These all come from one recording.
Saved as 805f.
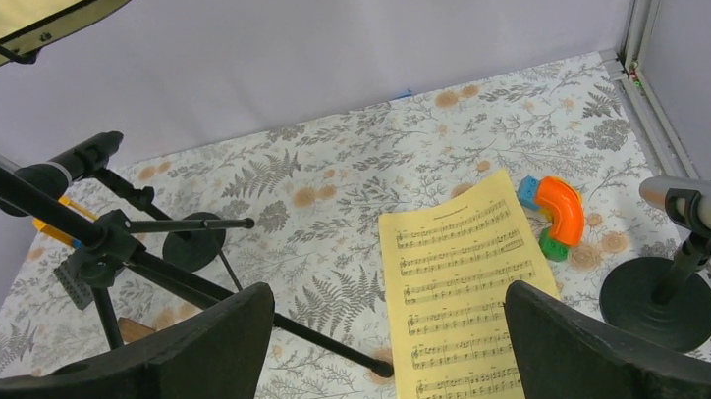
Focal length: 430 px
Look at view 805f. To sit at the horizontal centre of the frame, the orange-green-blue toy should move left.
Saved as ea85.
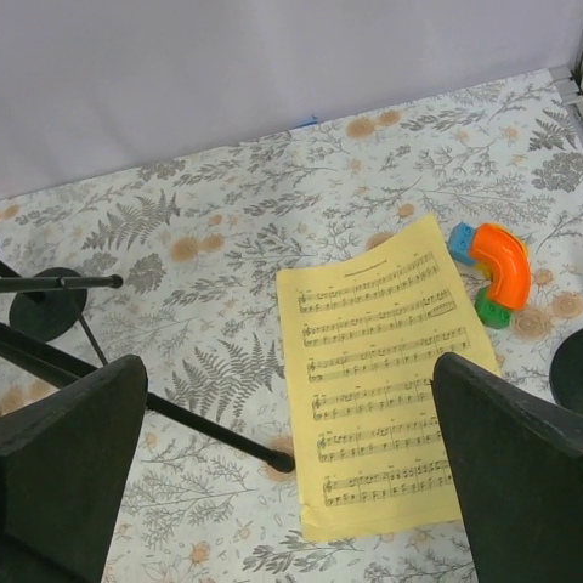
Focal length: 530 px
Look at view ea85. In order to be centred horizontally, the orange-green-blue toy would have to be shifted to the left.
